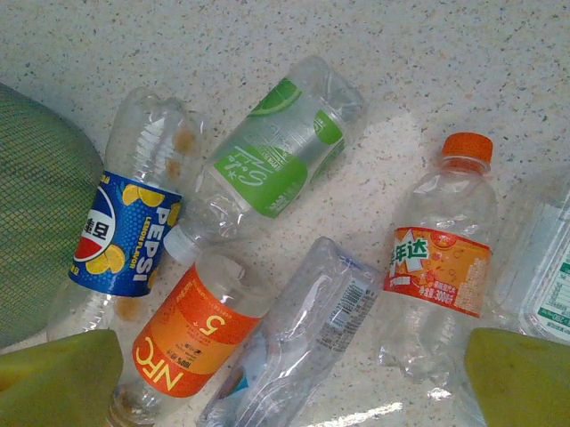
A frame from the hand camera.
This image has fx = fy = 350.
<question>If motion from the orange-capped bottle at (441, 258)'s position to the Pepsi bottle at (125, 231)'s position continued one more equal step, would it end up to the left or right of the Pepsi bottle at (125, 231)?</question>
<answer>Left.</answer>
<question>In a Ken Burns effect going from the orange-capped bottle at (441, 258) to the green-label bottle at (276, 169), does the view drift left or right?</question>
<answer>Left.</answer>
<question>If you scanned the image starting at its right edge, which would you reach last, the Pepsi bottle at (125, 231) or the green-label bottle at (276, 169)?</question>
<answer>The Pepsi bottle.</answer>
